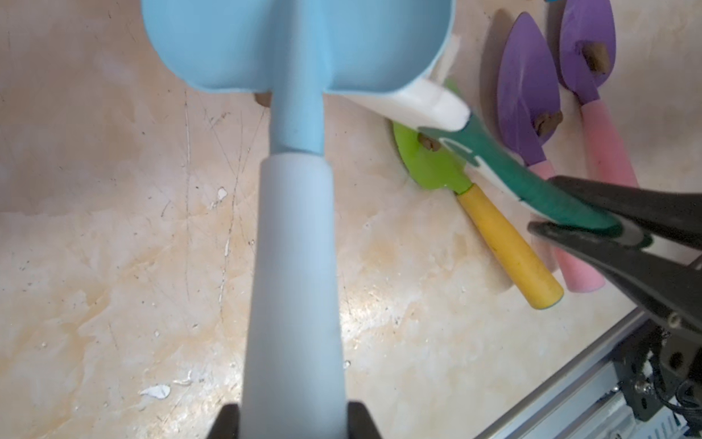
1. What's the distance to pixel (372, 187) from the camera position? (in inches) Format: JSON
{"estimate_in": 11.3}
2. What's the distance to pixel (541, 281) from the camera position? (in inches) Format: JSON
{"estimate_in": 12.4}
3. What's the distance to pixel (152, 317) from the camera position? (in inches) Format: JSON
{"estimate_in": 8.6}
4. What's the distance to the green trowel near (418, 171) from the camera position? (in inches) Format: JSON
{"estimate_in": 11.7}
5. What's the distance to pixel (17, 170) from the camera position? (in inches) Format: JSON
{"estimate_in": 7.2}
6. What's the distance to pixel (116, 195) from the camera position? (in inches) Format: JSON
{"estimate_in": 8.2}
